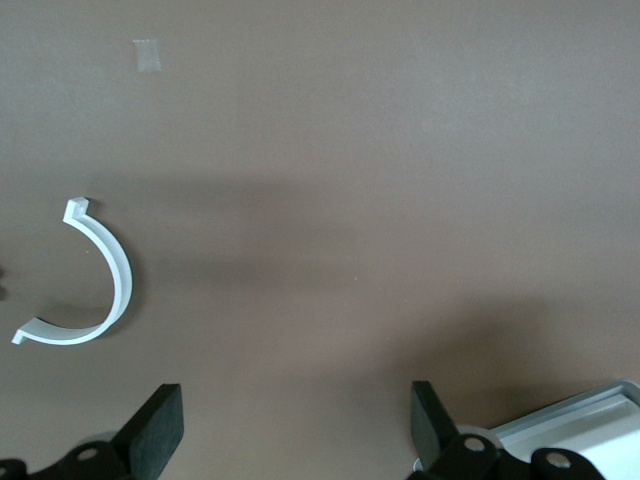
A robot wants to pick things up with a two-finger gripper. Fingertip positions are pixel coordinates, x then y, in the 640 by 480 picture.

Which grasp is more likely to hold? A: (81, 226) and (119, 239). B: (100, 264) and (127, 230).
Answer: B

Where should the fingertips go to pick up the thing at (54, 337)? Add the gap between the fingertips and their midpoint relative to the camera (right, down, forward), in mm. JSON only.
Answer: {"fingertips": [[110, 299], [134, 311]], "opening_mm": 30, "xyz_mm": [-233, 71, 448]}

